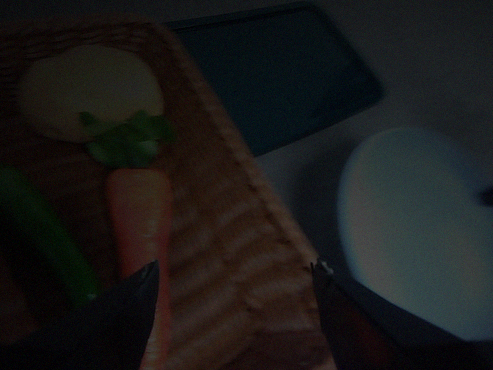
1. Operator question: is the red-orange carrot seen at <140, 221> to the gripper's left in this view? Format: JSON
{"answer": true}
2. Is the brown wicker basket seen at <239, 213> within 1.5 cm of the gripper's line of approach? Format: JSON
{"answer": false}
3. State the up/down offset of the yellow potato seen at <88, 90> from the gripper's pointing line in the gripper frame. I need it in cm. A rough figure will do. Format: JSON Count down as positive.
{"down_cm": -5}
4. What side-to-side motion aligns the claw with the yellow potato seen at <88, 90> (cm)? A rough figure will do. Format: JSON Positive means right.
{"right_cm": -10}
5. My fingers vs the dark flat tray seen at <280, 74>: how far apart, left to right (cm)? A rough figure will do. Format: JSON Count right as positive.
{"right_cm": 5}
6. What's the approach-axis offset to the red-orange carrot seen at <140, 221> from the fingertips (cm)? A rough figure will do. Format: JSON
{"answer_cm": 10}
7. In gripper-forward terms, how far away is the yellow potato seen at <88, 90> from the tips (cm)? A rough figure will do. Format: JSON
{"answer_cm": 13}
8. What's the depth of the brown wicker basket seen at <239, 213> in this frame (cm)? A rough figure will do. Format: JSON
{"answer_cm": 27}
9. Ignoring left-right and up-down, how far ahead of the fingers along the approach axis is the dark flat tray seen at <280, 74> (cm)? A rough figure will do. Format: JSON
{"answer_cm": 32}
